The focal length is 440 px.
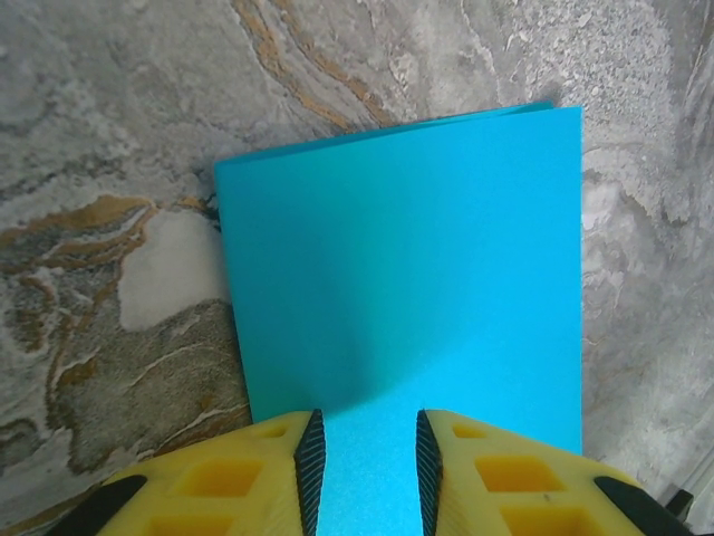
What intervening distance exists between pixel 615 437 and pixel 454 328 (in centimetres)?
18.7

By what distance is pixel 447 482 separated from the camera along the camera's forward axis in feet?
0.209

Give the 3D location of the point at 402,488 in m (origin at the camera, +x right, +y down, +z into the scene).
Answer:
(0.010, 0.056, 0.110)

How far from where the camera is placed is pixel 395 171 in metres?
0.085

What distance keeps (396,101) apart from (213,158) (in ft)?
0.121

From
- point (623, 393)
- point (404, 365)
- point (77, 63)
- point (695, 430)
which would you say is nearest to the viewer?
point (77, 63)

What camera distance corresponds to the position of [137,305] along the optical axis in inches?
2.55

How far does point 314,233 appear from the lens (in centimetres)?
7.8

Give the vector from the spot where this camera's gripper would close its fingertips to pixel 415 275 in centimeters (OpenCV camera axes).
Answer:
(1.0, -3.4, 0.1)

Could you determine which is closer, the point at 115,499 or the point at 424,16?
the point at 115,499

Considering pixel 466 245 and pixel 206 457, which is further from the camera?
pixel 466 245

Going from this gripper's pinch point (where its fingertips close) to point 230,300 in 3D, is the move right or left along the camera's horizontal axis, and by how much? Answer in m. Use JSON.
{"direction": "left", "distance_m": 0.024}

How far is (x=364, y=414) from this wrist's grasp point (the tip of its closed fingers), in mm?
5

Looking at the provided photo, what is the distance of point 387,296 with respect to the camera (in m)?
0.091

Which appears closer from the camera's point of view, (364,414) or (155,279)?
(155,279)

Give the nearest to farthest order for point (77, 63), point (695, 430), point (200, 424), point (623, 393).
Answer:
point (77, 63), point (200, 424), point (623, 393), point (695, 430)

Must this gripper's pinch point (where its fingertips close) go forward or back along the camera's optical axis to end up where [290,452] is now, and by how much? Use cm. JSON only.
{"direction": "back", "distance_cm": 2.3}

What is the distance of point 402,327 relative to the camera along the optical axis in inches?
3.75

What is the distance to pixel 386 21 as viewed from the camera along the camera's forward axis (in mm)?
77

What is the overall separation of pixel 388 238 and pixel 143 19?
5.3 centimetres

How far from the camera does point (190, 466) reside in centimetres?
6.6

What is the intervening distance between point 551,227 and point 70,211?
0.105 m

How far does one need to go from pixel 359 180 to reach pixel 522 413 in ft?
0.287

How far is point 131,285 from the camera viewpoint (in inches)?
2.49

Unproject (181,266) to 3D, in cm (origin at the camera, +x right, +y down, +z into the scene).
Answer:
(-2.8, 0.0, 6.7)

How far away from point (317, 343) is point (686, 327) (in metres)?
0.265

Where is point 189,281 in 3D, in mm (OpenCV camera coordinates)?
(-27, 2, 68)
